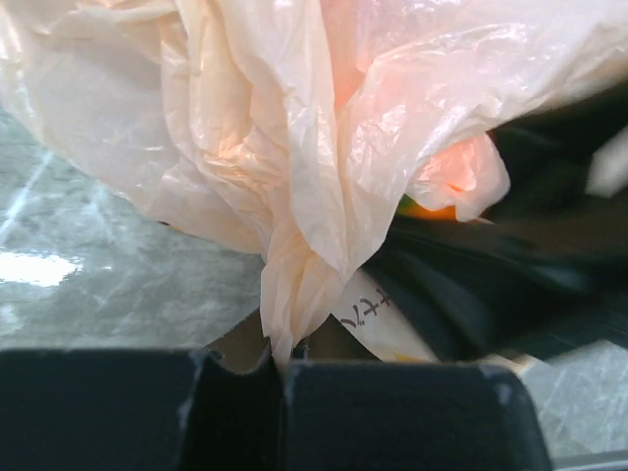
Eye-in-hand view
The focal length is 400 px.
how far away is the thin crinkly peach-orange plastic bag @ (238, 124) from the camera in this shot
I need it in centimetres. 14.6
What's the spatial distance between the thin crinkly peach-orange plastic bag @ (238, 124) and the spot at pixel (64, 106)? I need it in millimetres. 86
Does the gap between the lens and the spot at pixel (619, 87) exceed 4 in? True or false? True
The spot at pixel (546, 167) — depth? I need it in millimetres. 158
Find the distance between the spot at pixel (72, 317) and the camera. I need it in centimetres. 18.5
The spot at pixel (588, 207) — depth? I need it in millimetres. 107
